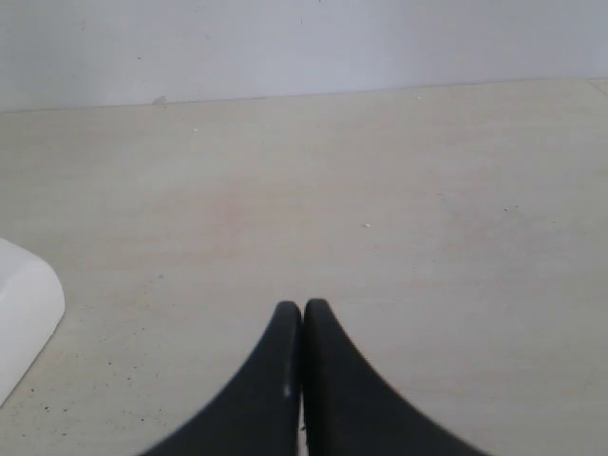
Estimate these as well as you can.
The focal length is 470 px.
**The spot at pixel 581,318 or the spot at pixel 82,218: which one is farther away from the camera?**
The spot at pixel 82,218.

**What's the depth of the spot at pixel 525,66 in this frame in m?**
Roughly 0.66 metres.

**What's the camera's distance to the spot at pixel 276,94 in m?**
Roughly 0.68 metres.

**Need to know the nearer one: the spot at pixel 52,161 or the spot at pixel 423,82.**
The spot at pixel 52,161.

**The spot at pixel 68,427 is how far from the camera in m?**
Roughly 0.30 metres.

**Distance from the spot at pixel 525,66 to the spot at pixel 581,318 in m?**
Roughly 0.44 metres.

